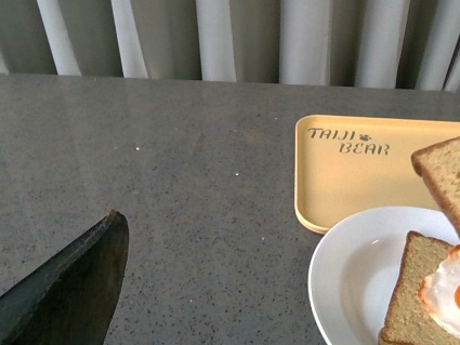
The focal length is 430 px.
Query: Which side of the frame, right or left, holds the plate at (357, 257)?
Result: Right
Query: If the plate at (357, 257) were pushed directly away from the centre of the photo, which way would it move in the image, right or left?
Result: Right
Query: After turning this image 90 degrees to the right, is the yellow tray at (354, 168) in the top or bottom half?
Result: Bottom
